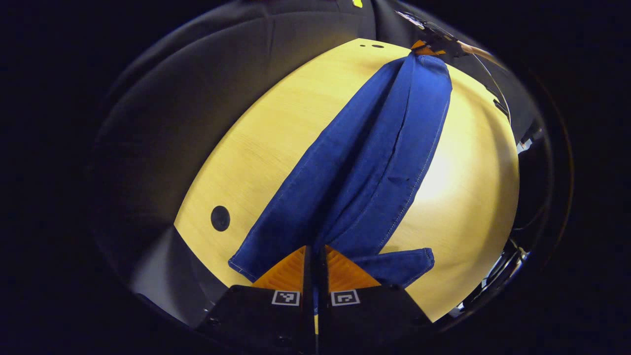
**Estimate the distance from the camera to the yellow wooden table @ column 256, row 153.**
28.6 centimeters

**How far into the scene is the surface at column 324, row 120, counting from the camera?**
29.0 centimeters

**Is the surface at column 225, row 126 farther from the camera than the surface at column 364, row 174, or is it the other way around?**
The surface at column 225, row 126

**The blue jeans @ column 374, row 158 are how far from the camera?**
22.6 centimeters

**Estimate the camera's range to the surface at column 372, row 222.**
20.2 centimeters

